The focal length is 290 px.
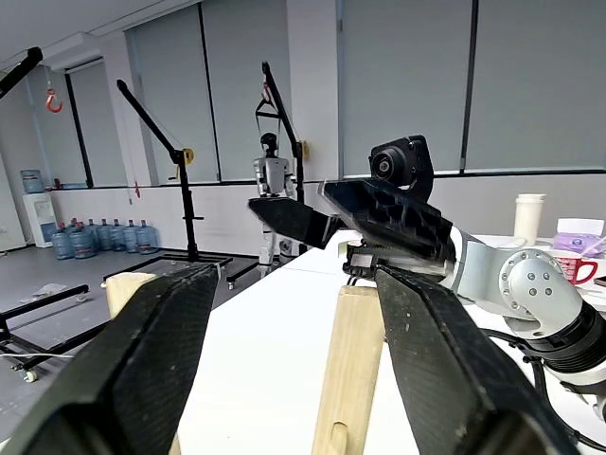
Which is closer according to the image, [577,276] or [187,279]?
[187,279]

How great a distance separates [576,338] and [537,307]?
4.5 cm

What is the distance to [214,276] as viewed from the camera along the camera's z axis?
0.316ft

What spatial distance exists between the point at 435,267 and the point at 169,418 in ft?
0.610

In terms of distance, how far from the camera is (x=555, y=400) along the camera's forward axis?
36.3 cm

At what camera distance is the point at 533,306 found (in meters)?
0.223

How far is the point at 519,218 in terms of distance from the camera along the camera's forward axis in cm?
96.9

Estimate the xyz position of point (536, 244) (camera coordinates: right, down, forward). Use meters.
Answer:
(0.801, -0.015, 0.988)

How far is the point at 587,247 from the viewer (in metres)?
0.816

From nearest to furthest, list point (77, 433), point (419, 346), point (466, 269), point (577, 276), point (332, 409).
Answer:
1. point (77, 433)
2. point (419, 346)
3. point (332, 409)
4. point (466, 269)
5. point (577, 276)

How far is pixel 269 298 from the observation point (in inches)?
27.11

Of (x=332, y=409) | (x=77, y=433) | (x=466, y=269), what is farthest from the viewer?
(x=466, y=269)

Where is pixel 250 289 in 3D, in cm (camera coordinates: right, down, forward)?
(-13.3, 10.5, 73.0)

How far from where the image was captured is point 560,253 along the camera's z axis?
81.6cm

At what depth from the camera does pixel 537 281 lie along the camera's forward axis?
22.0 cm

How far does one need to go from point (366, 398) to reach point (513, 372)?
0.113 metres

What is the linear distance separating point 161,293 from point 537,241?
50.82 inches

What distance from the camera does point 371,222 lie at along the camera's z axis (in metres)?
0.165

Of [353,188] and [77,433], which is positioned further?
[353,188]

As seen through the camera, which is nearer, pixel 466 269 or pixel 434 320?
pixel 434 320

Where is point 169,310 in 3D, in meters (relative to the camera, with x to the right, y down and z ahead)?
(-0.031, 0.014, 0.067)

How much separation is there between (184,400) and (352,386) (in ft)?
0.327

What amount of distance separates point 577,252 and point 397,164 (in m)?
0.962
